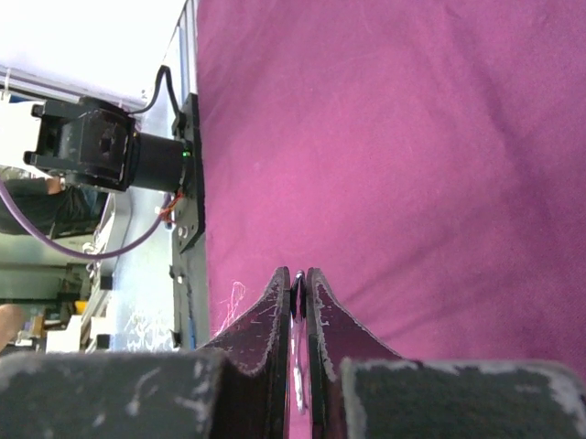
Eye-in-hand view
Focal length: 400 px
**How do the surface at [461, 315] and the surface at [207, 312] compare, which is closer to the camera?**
That would be the surface at [461, 315].

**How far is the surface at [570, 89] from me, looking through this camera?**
About 13.0 centimeters.

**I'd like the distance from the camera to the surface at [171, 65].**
I'd estimate 65.2 centimeters.

